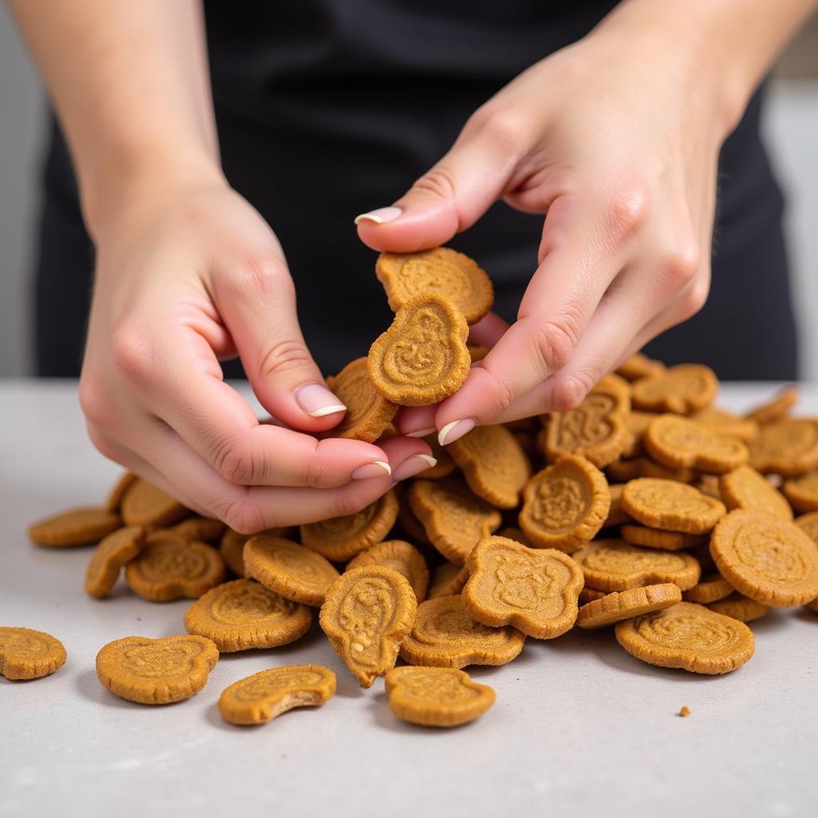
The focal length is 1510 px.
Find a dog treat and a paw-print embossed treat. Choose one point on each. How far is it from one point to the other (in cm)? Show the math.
Dog treat: at (688, 640), depth: about 45.1 cm
Paw-print embossed treat: at (247, 617), depth: about 46.6 cm
Difference across the image: about 13.4 cm
Depth difference = 46.6 - 45.1 = 1.5 cm
Straight-line distance = sqrt(difference across the image^2 + depth difference^2) = sqrt(13.4^2 + 1.5^2) = 13.5 cm
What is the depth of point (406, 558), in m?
0.48
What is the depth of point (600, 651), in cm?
46.1
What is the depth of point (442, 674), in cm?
43.3
